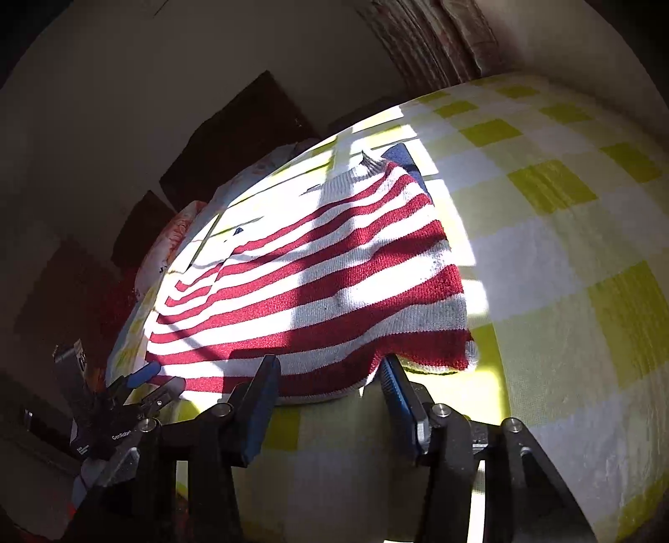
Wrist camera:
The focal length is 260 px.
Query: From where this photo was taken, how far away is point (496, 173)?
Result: 0.154 m
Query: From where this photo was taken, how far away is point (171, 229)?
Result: 1.277 m
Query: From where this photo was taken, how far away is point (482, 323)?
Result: 0.110 m
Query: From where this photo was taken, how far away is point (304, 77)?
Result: 1.218 m
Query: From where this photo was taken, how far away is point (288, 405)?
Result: 0.149 m
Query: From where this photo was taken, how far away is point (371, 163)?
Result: 0.224 m
